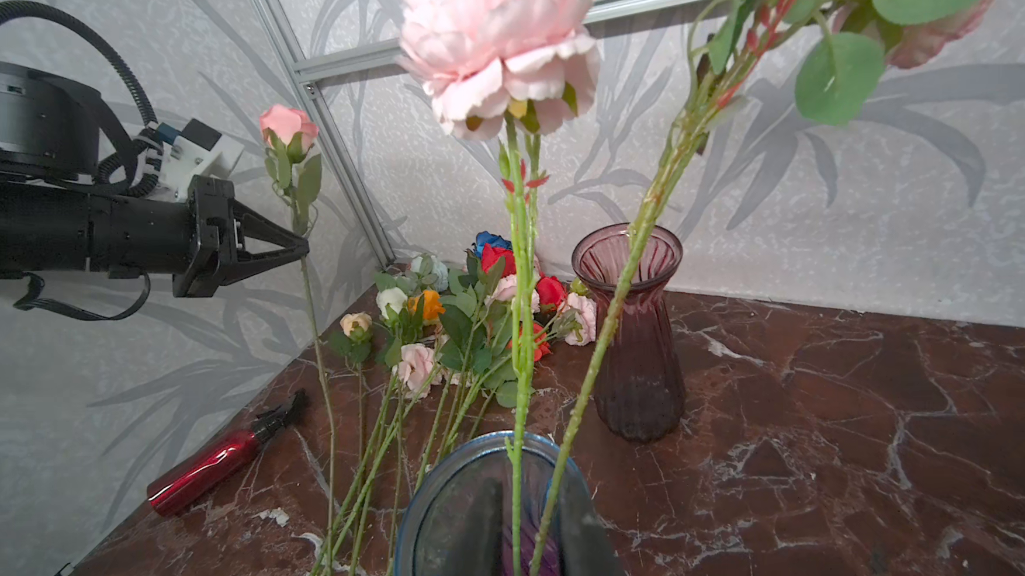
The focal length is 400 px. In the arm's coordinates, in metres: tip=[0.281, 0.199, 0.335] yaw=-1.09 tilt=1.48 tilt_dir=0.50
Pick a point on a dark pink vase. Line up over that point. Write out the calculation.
Dark pink vase: at (639, 387)
Going straight down, the gripper lands: below the picture
Error right in the picture ~ 0.065 m
Error up in the picture ~ 0.222 m
Picture right, in the arm's axes = (cos(yaw), sin(yaw)) = (cos(-1.09), sin(-1.09)) = (0.462, -0.887)
Picture up, in the arm's axes = (-sin(yaw), cos(yaw)) = (0.887, 0.462)
Move = error right * picture right + error up * picture up = 0.065 * (0.462, -0.887) + 0.222 * (0.887, 0.462) = (0.227, 0.045) m
Target = tip + move = (0.281, 0.199) + (0.227, 0.045) = (0.508, 0.244) m
Distance to move = sqrt(0.227**2 + 0.045**2) = 0.231 m
Lined up before moving (within 0.02 m)? 0.231 >= 0.02, so no
